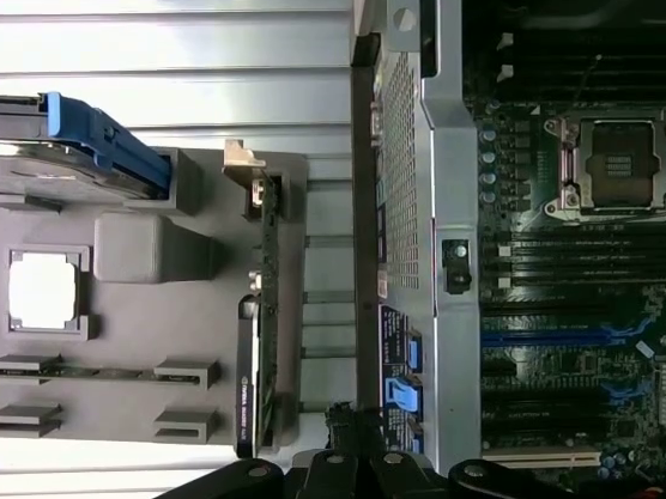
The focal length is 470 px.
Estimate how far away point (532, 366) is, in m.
0.323
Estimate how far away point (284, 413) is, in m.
0.332
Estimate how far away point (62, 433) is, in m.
0.331
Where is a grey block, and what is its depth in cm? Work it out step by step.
Location: (139, 248)
Edges: (153, 283), (156, 216)
Size in the image = sqrt((156 - 153)^2 + (283 - 216)^2) = 67 px
Physical size: about 2.7 cm
Distance = focal length * physical size / size in the image = 470 * 2.7 / 67 = 18.9 cm
